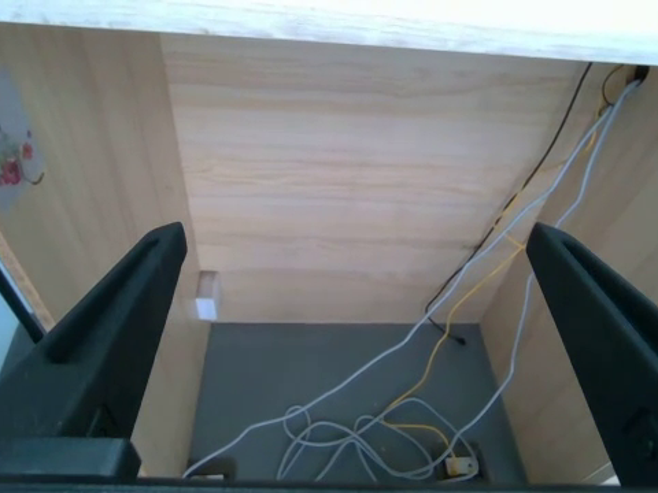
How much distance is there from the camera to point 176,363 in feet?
2.716

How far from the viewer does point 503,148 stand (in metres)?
0.853

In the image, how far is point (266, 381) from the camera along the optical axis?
107.0 cm

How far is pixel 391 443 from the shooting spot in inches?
39.90

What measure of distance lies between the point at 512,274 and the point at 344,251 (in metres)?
0.394

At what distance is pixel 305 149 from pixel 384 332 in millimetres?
560

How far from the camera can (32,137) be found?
1.130 feet

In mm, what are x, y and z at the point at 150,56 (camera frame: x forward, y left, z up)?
(639, 241, 255)

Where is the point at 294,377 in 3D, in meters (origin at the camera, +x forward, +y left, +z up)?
(1.083, 0.079, -0.307)

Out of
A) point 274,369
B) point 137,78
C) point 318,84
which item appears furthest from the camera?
point 274,369

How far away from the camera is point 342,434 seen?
1.015m

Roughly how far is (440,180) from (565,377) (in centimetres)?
44.7

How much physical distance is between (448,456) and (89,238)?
34.45 inches

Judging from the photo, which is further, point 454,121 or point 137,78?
point 454,121

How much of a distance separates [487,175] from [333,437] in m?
0.632

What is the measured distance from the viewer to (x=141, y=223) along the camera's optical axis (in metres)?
0.599

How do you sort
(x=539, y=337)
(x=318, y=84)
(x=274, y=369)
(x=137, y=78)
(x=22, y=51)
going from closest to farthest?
(x=22, y=51)
(x=137, y=78)
(x=318, y=84)
(x=539, y=337)
(x=274, y=369)

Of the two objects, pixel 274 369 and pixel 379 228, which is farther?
pixel 274 369

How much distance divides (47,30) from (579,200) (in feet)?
2.746

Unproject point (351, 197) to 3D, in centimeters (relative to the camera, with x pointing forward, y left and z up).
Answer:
(91.0, -4.5, 9.2)

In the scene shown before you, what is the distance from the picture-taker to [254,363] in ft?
3.592

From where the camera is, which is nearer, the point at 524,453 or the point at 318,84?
the point at 318,84

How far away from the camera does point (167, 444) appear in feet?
2.591
